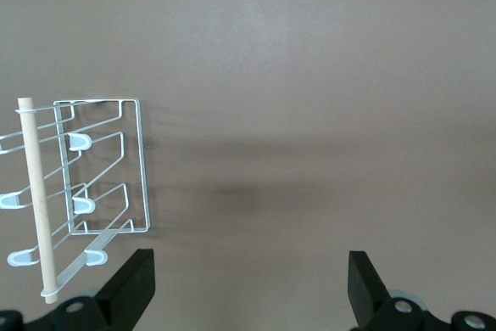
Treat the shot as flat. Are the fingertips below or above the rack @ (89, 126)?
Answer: In the shot, the fingertips are below the rack @ (89, 126).
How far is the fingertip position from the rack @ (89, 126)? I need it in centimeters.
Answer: The rack is 42.9 cm away.
